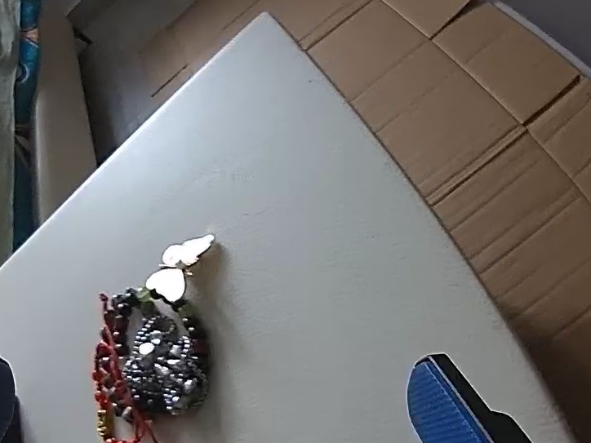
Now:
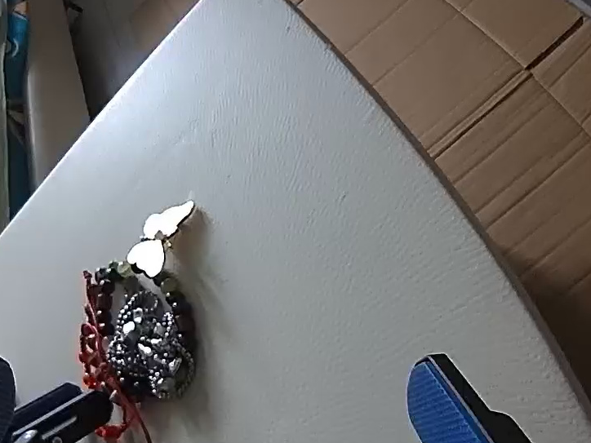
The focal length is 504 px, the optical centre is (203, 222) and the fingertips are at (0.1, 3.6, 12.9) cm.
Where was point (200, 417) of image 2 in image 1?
[211, 435]
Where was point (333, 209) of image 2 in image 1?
[344, 247]
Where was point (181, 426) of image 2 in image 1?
[192, 442]
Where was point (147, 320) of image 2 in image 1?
[164, 342]
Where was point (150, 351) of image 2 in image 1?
[166, 371]
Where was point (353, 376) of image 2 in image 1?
[359, 400]
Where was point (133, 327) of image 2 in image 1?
[150, 348]
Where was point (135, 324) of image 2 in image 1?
[153, 345]
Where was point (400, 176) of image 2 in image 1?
[404, 220]
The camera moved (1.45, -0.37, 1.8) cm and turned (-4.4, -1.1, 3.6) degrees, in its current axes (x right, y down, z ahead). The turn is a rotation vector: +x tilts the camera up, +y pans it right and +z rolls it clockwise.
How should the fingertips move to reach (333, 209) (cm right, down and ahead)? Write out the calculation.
In image 1: (344, 247)
Lens distortion: too large to triangulate
Estimated depth ≈ 18.3 cm
Right of the camera = (x - centre x) · depth / focal length = (333 - 203) · 18.3 / 504 = 4.7 cm
Down from the camera = (y - centre y) · depth / focal length = (209 - 222) · 18.3 / 504 = -0.5 cm
From the fingertips = (right, down, depth) - fingertips = (4.7, -0.5, 18.3) - (0.1, 3.6, 12.9) = (4.6, -4.1, 5.4) cm
Between the fingers? no
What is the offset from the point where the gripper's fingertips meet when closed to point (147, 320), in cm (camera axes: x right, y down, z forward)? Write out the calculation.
In image 1: (164, 342)
Lens distortion: small
Corrected for the turn = (164, 342) rotated by (4.4, 1.1, -3.6) degrees = (181, 304)
Shift in x = 181 - 147 = 34 px
Pixels from centre = 181 - 203 = -22 px
Depth = (focal length · move right - pixels from centre · move ahead) / shift = (504 · 1.45 - (-22) · 1.8) / 34 = (730.8 - (-39.6)) / 34 = 770.4 / 34 = 22.7 cm
Right of the camera = (x - centre x) · depth / focal length = (147 - 203) · 22.7 / 504 = -2.5 cm
Down from the camera = (y - centre y) · depth / focal length = (320 - 222) · 22.7 / 504 = 4.4 cm
From the fingertips = (right, down, depth) - fingertips = (-2.5, 4.4, 22.7) - (0.1, 3.6, 12.9) = (-2.6, 0.8, 9.8) cm
Between the fingers? no
